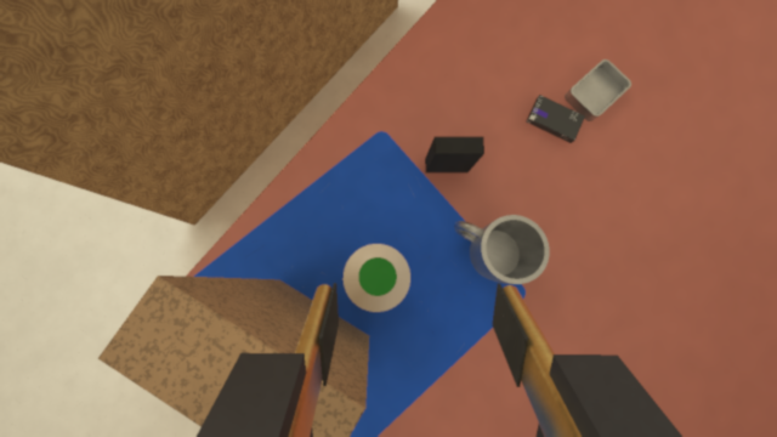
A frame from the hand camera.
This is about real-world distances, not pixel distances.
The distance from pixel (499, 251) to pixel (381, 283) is 0.197 m.
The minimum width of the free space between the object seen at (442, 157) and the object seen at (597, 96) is 0.154 m.
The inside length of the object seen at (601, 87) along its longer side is 0.065 m.
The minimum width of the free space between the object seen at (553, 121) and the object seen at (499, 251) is 0.136 m.
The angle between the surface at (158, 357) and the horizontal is 0 degrees.
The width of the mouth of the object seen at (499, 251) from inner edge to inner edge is 0.060 m.
